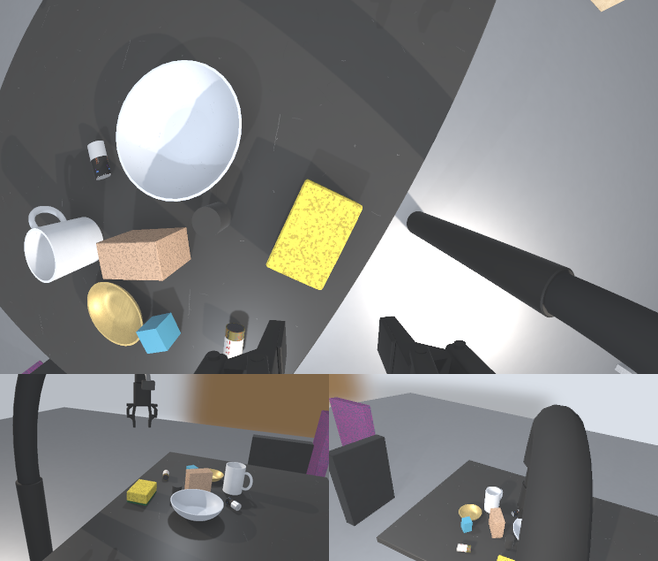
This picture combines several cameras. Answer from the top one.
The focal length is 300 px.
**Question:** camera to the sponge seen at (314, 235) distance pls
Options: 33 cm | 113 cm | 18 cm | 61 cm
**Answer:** 33 cm

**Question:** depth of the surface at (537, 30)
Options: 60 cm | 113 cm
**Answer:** 113 cm

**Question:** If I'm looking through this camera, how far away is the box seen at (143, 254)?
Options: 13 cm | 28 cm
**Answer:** 28 cm

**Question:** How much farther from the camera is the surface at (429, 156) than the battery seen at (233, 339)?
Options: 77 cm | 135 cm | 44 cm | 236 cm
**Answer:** 77 cm

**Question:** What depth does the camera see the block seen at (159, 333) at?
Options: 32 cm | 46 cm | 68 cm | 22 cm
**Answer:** 32 cm

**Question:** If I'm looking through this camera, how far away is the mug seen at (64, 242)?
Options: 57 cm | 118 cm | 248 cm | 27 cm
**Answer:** 27 cm

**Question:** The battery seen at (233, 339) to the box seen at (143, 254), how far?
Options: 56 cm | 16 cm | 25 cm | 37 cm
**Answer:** 16 cm

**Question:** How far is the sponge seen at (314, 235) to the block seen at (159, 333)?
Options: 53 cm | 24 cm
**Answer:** 24 cm

